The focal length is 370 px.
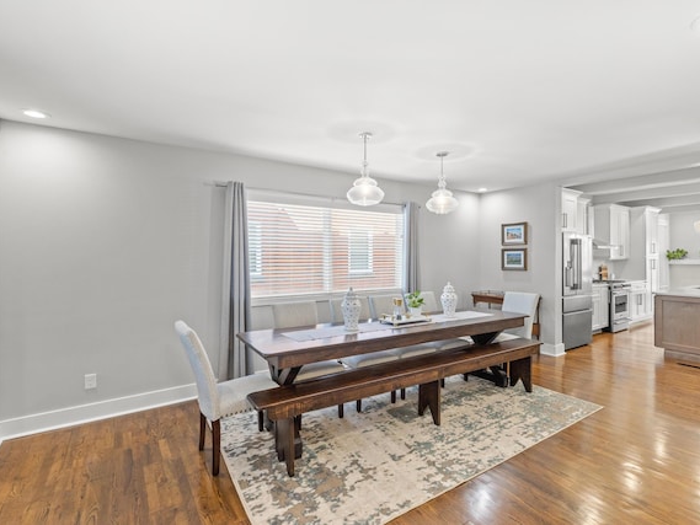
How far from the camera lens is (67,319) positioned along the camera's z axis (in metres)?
3.35

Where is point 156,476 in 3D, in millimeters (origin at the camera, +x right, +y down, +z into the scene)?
(-1268, 1411, 2494)

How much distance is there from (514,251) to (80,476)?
571cm

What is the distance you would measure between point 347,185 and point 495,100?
8.29 feet

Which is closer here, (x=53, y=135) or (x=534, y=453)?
(x=534, y=453)

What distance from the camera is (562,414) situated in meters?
3.24

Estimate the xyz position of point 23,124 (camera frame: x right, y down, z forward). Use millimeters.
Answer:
(-2695, -1143, 3188)

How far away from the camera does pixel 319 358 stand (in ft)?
9.12

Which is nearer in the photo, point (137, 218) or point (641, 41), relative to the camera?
point (641, 41)

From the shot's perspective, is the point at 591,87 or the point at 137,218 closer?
the point at 591,87

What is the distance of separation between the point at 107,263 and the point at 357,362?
247 cm

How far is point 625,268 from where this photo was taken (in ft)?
25.3

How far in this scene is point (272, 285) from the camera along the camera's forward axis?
441cm

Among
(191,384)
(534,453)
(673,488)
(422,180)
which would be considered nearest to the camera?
(673,488)

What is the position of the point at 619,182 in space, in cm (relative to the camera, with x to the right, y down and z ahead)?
(389, -115, 514)

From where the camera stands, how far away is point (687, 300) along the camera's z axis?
4814 mm

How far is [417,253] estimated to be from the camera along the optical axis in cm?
538

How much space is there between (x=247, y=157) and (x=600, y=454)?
4.22 m

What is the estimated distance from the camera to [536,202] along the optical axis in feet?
18.1

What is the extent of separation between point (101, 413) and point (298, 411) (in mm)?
2182

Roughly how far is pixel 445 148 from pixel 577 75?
5.15 ft

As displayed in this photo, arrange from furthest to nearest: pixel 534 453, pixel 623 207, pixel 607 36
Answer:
pixel 623 207 > pixel 534 453 > pixel 607 36

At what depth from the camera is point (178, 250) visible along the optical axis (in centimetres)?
383
